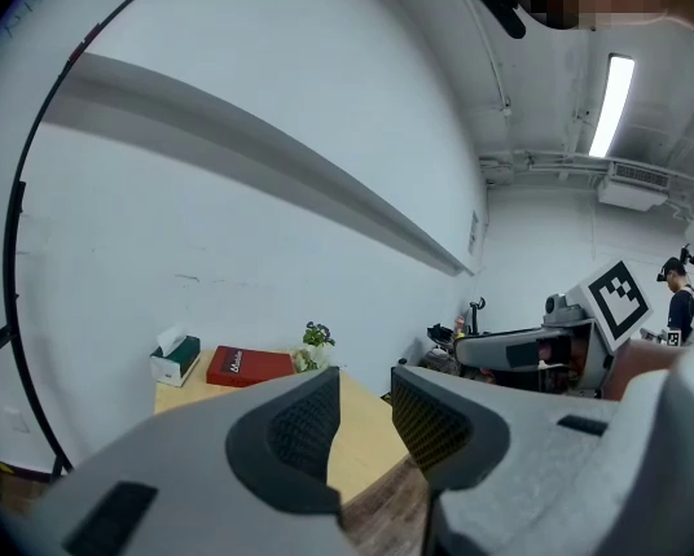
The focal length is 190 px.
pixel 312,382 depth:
9.4 centimetres
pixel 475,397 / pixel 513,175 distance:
358.5 centimetres
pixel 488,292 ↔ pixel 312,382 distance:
343.3 centimetres
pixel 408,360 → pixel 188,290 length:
179.3 centimetres
